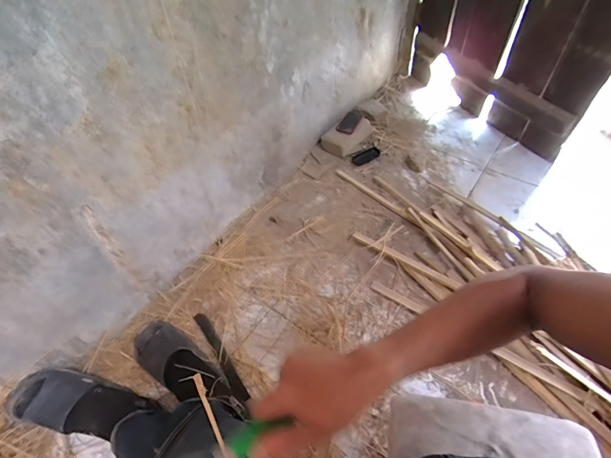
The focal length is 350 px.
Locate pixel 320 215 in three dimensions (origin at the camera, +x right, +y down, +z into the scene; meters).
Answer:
(0.051, -0.045, 1.188)

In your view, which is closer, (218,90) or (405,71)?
(218,90)

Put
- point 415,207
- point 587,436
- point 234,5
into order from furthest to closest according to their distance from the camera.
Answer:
1. point 415,207
2. point 234,5
3. point 587,436

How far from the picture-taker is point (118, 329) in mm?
959

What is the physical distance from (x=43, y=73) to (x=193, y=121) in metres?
0.329

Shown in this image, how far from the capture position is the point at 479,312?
0.415m

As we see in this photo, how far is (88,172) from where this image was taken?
0.720 m

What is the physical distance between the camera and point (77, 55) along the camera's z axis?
0.618 m

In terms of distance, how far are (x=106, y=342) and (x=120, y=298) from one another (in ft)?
0.406

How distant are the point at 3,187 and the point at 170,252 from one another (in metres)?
0.442

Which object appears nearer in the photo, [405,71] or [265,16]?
[265,16]

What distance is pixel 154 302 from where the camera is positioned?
0.987 m

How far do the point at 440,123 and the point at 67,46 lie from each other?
1322mm

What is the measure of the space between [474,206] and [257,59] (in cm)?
80.7

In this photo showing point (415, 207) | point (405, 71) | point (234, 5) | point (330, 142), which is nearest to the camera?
point (234, 5)

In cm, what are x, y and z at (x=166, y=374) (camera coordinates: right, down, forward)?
(-31.9, 33.4, 80.5)

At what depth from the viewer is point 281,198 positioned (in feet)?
4.208

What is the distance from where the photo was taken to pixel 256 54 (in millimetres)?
958

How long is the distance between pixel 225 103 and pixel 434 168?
797 millimetres

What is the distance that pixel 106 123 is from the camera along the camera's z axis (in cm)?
70.6

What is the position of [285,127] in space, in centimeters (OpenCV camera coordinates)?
(-7.0, -34.8, 120.4)

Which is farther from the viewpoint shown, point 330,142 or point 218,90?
point 330,142

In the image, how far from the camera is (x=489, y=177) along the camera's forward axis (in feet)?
4.096
